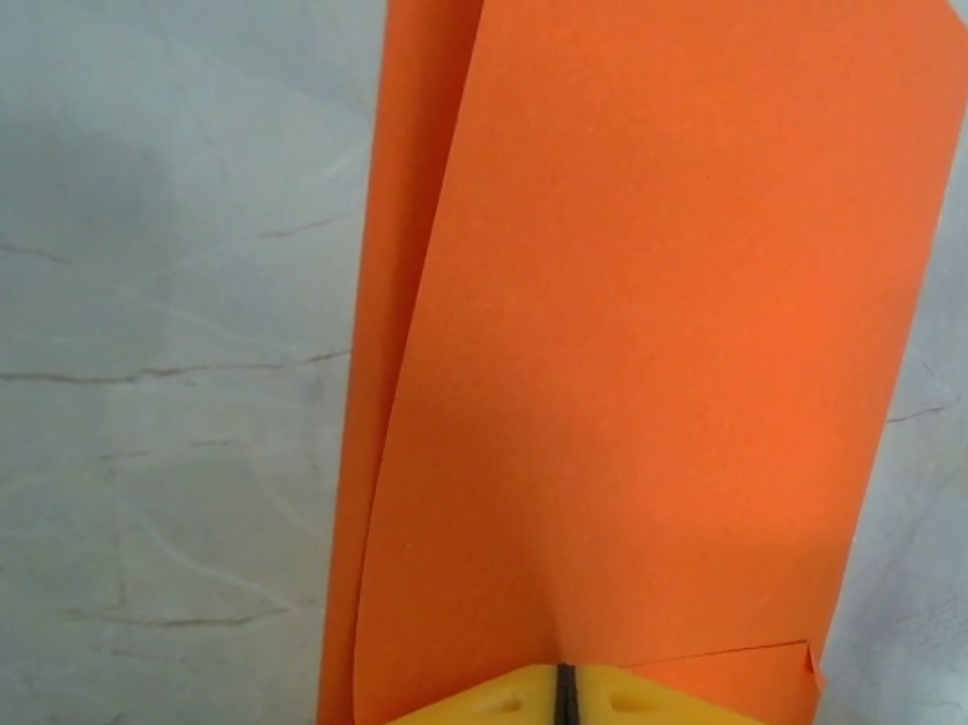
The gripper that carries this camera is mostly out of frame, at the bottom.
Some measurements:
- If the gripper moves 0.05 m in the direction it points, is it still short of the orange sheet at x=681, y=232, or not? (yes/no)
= no
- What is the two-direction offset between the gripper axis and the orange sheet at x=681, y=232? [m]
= right: 0.015, up: 0.055
